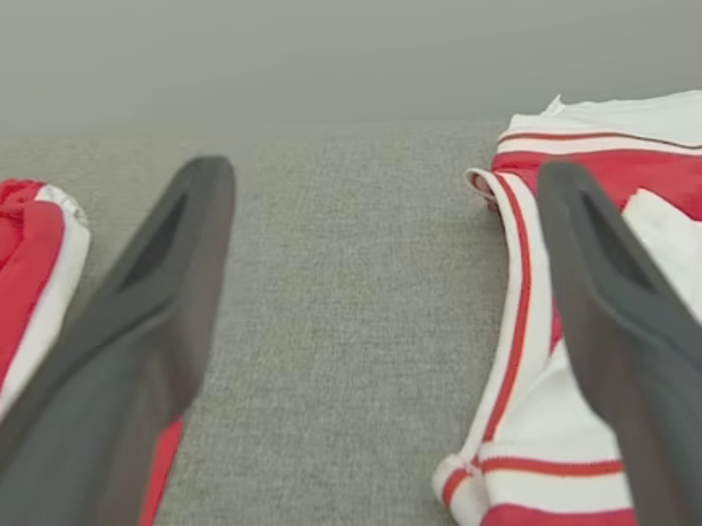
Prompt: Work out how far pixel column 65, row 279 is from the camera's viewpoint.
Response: about 0.276 metres

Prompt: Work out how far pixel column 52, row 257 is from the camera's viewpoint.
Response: about 0.277 metres

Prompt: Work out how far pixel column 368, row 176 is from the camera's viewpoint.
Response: about 0.381 metres

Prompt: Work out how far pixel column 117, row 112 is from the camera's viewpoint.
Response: about 0.795 metres

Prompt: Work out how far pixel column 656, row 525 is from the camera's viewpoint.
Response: about 0.073 metres

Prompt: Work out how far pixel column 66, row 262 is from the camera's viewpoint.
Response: about 0.280 metres

